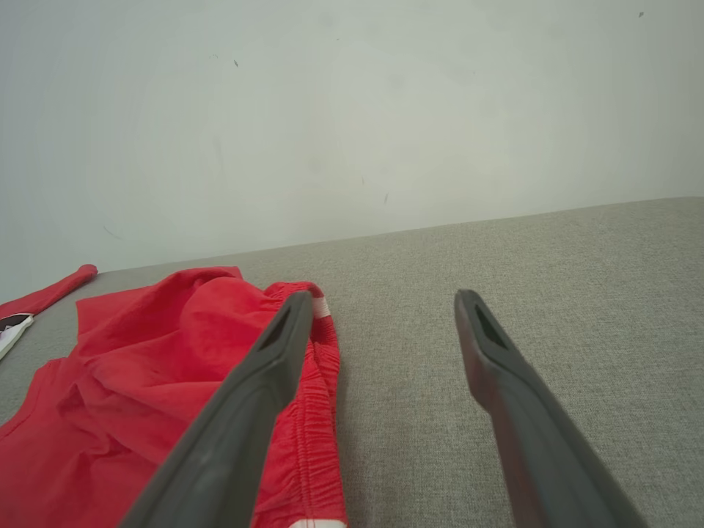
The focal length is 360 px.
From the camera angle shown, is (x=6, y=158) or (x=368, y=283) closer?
(x=368, y=283)

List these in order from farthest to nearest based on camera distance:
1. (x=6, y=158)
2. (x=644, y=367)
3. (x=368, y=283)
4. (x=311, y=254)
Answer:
(x=6, y=158) → (x=311, y=254) → (x=368, y=283) → (x=644, y=367)

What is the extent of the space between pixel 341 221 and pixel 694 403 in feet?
1.724

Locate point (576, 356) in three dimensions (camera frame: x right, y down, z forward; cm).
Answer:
(13.8, 5.8, 20.7)

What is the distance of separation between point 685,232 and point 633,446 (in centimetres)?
25.1

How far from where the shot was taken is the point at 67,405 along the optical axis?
0.259 m

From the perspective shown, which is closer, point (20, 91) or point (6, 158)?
point (20, 91)

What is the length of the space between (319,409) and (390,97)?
468 millimetres

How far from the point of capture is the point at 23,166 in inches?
28.70

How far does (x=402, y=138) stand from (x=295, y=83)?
0.577 ft

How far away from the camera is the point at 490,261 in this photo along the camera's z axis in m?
0.323

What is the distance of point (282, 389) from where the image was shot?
0.282ft

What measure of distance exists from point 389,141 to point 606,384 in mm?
450

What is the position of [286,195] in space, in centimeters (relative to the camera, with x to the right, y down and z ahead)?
(-11.0, -11.7, 62.8)

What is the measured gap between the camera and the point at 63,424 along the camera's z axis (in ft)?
0.843

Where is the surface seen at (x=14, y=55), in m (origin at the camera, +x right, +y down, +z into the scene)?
(-0.560, -0.347, 0.626)

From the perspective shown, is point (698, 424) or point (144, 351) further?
point (144, 351)

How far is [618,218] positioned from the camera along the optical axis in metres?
0.347

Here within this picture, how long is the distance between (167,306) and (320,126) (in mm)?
383

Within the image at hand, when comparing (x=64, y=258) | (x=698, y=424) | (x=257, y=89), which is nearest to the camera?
(x=698, y=424)

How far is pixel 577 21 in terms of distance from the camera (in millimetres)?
415

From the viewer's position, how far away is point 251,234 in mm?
681

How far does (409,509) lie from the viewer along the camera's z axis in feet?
0.550
